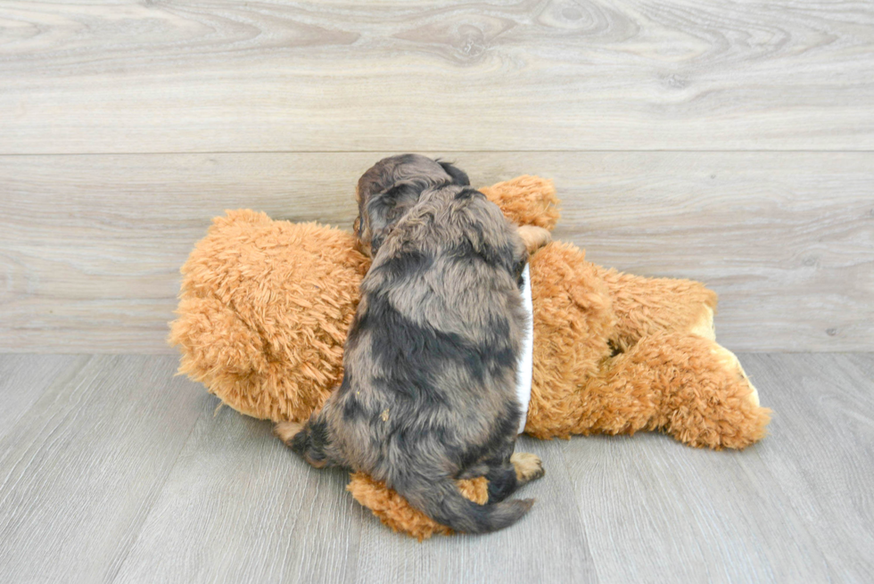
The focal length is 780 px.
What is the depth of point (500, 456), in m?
0.53
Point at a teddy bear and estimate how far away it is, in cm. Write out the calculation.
Location: (579, 341)
Endpoints: (177, 309), (744, 372)
Size in the image = sqrt((744 - 177)^2 + (372 - 309)^2) = 570 px
True size: about 43.4 cm
Distance = focal length * true size / size in the image = 780 * 43.4 / 570 = 59.4 cm
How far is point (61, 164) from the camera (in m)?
0.67
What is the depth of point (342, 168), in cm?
65.9
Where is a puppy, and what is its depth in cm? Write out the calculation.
Location: (431, 351)
Endpoints: (431, 161), (431, 514)
Size in the image = 514 - 161 = 353 px
True size: about 23.6 cm
Distance = focal length * true size / size in the image = 780 * 23.6 / 353 = 52.1 cm
